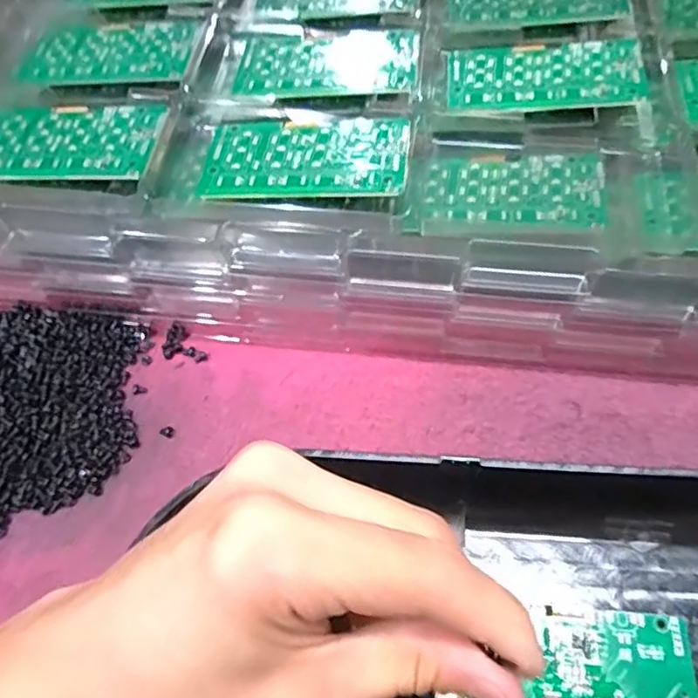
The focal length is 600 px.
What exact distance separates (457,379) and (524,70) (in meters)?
0.161

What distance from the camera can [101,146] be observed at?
0.930ft

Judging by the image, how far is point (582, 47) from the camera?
0.308 metres

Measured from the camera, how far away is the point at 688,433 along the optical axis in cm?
27.8

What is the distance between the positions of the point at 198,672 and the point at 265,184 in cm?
20.3

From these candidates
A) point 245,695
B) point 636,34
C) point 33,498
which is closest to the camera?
point 245,695

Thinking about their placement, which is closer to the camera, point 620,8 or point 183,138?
point 183,138

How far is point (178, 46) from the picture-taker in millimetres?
318

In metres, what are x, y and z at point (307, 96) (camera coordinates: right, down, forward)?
(-0.021, -0.128, 0.304)

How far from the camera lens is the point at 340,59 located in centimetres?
31.3

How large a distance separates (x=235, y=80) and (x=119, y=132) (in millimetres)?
67

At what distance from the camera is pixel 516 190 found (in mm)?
282

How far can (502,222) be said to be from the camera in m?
0.273

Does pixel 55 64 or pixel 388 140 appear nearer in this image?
pixel 388 140

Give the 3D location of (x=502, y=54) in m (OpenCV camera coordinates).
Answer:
(0.080, -0.153, 0.312)

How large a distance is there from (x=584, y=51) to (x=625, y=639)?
0.275 meters

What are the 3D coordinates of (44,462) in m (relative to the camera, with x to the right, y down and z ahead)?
(-0.139, 0.052, 0.274)

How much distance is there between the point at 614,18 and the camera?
319mm

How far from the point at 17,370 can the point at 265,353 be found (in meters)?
0.117

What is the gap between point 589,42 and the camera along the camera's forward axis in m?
0.310

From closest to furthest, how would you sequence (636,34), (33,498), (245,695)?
1. (245,695)
2. (33,498)
3. (636,34)

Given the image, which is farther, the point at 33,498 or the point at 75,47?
the point at 75,47
